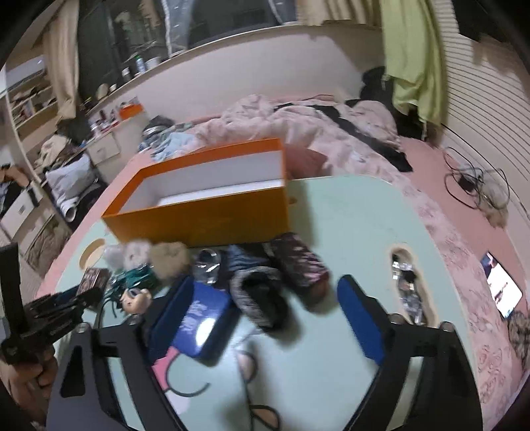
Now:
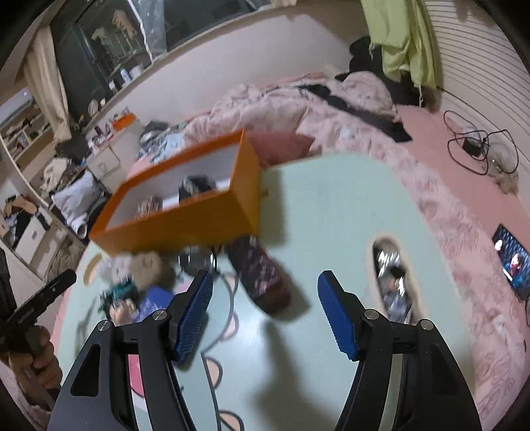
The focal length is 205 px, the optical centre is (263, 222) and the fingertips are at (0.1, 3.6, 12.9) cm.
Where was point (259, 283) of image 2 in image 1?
[308, 274]
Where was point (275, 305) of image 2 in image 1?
[318, 297]
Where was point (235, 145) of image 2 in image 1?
[271, 151]
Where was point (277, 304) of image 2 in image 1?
[319, 297]
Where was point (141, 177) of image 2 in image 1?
[159, 167]
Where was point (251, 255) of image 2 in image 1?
[300, 248]
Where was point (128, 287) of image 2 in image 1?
[145, 274]
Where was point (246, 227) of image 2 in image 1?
[284, 227]
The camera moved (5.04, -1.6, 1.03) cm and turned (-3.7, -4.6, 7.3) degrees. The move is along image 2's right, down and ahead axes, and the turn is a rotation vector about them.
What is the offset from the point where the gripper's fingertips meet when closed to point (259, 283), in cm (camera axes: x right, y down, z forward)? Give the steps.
Match in image 1: (308, 274)
Lens distortion: small
With the camera's turn undone = (308, 274) rotated by (3.7, 4.6, -7.3) degrees = (330, 254)
Shift in x = 330 - 259 = 71 px
Pixels from centre = 330 - 263 = 67 px
Depth = (focal length · move right - pixels from centre · move ahead) / shift = (205 · 5.04 - 67 · 1.03) / 71 = (1033.2 - 69.01) / 71 = 964.19 / 71 = 13.6 cm
Right of the camera = (x - centre x) · depth / focal length = (259 - 263) · 13.6 / 205 = -0.3 cm
Down from the camera = (y - centre y) · depth / focal length = (283 - 222) · 13.6 / 205 = 4.0 cm
From the fingertips = (right, down, depth) - fingertips = (-0.3, 4.0, 13.6) - (0.1, 3.6, 12.9) = (-0.4, 0.4, 0.7) cm
Between the fingers? yes
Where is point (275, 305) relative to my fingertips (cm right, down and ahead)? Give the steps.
Match in image 1: (318, 297)
Lens distortion: small
With the camera's turn undone = (318, 297) rotated by (3.7, 4.6, -7.3) degrees = (343, 276)
Shift in x = 343 - 275 = 68 px
Pixels from centre = 343 - 263 = 80 px
Depth = (focal length · move right - pixels from centre · move ahead) / shift = (205 · 5.04 - 80 · 1.03) / 68 = (1033.2 - 82.4) / 68 = 950.8 / 68 = 14.0 cm
Right of the camera ≈ 0.8 cm
Down from the camera ≈ 6.0 cm
From the fingertips = (right, down, depth) - fingertips = (0.8, 6.0, 14.0) - (0.1, 3.6, 12.9) = (0.7, 2.4, 1.1) cm
Between the fingers? no
